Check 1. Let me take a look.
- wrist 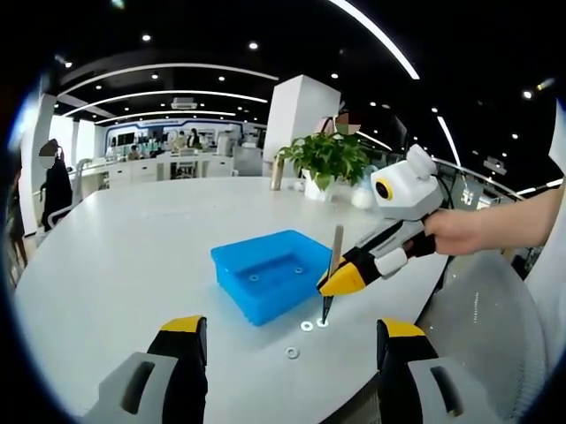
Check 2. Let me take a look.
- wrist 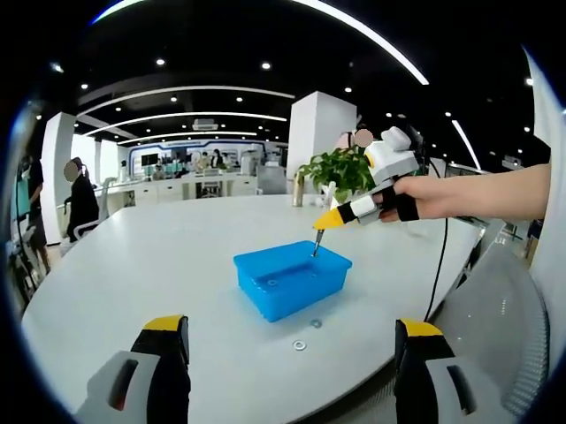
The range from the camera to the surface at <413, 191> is 21 centimetres.
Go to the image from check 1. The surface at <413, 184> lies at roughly 17 centimetres from the camera.
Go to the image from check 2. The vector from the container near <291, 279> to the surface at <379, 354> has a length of 20 centimetres.
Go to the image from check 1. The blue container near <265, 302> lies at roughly 19 centimetres from the camera.
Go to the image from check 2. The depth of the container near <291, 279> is 34 centimetres.
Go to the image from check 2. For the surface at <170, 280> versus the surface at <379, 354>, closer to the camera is the surface at <379, 354>.
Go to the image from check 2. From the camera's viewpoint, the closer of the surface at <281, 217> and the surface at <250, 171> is the surface at <281, 217>.
